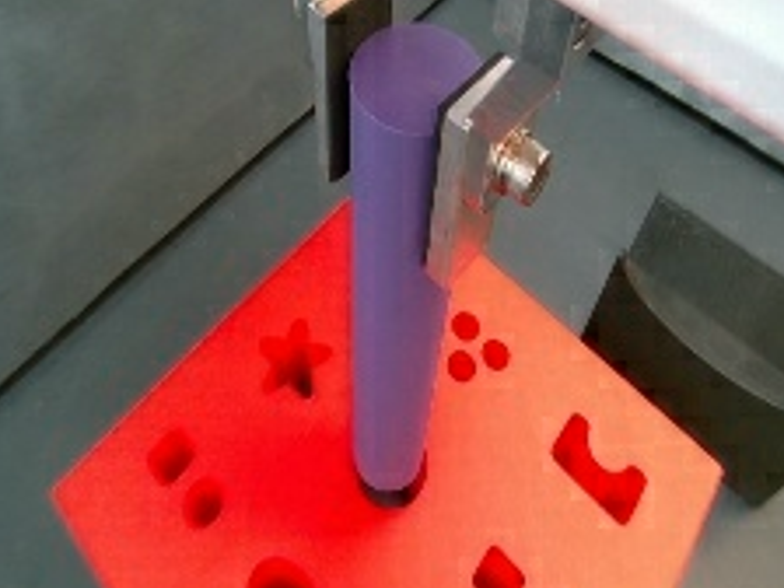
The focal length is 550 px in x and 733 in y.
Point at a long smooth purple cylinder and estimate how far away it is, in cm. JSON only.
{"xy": [400, 78], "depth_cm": 13.8}
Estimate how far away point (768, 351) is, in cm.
34.5
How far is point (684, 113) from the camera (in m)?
0.46
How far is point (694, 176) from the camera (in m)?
0.43
